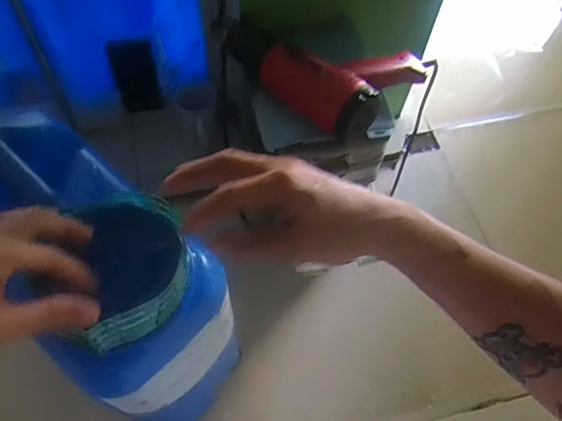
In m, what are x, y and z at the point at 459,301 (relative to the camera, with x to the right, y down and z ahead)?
(0.131, 0.067, 0.357)

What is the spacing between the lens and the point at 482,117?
1.03 m

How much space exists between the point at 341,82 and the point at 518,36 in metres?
0.99

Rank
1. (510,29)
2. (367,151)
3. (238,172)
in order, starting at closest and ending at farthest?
(238,172)
(367,151)
(510,29)

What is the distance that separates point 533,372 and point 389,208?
0.15m

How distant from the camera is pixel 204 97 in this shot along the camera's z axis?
880mm

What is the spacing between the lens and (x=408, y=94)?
3.233 feet

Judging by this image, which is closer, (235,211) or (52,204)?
(235,211)

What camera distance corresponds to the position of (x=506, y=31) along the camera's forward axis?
1369mm

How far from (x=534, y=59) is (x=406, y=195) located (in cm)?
51.3

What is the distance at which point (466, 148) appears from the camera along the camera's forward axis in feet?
3.38

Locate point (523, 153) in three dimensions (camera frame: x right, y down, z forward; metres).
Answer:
(0.592, -0.139, 1.191)

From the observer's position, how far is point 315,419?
0.74 metres

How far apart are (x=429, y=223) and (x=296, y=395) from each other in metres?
0.48

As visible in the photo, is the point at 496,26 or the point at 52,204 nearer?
the point at 52,204

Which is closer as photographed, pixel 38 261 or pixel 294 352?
pixel 38 261

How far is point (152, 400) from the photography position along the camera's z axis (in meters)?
0.49

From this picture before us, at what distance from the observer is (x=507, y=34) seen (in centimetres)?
135.9

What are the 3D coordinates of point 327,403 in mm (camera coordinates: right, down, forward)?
(72, 297, 749)

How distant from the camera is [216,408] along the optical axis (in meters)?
0.73

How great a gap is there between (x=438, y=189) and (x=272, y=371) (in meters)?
0.47

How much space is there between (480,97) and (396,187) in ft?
0.93

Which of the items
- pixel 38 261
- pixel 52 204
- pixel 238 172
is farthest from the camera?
pixel 52 204
